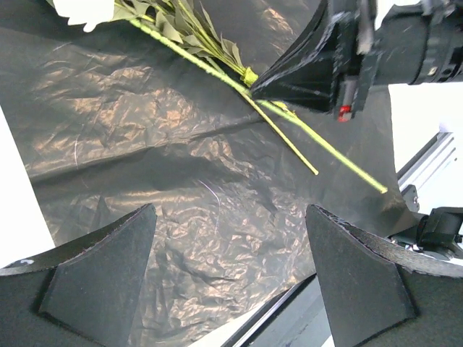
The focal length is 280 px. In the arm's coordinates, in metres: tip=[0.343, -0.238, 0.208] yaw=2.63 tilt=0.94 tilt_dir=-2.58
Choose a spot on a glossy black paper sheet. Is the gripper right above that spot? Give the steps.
Glossy black paper sheet: at (121, 126)
Spot straight below the gripper: (136, 180)
Gap right in the picture ≈ -0.014 m
Gap up in the picture ≈ 0.056 m
Picture right, in the arm's axes = (cos(yaw), sin(yaw)) = (cos(2.63), sin(2.63)) = (-0.872, 0.490)
Picture up, in the arm's axes = (-sin(yaw), cos(yaw)) = (-0.490, -0.872)
Move = gap right * picture right + gap up * picture up = -0.014 * (-0.872, 0.490) + 0.056 * (-0.490, -0.872) = (-0.015, -0.056) m
New position = tip + move = (0.343, -0.238) + (-0.015, -0.056) = (0.328, -0.294) m
Distance to move = sqrt((-0.015)^2 + (-0.056)^2) = 0.058 m
Lined up (within 0.02 m)? 0.058 >= 0.02, so no
